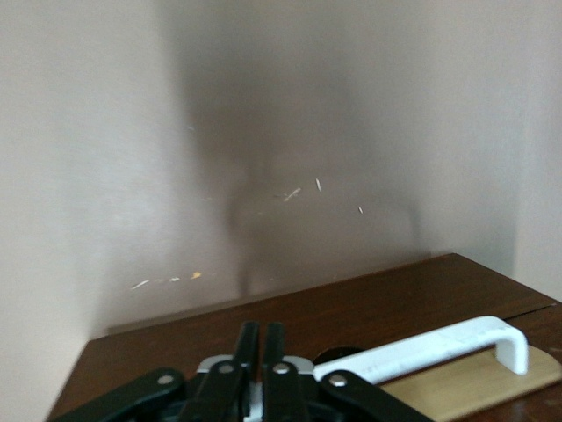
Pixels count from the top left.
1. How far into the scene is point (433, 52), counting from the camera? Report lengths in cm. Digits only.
29.1
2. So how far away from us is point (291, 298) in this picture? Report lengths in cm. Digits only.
29.9
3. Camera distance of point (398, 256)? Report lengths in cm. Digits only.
33.0
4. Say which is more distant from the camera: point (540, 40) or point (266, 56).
point (540, 40)
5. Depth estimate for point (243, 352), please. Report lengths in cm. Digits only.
13.3
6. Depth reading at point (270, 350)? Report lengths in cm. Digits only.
13.2
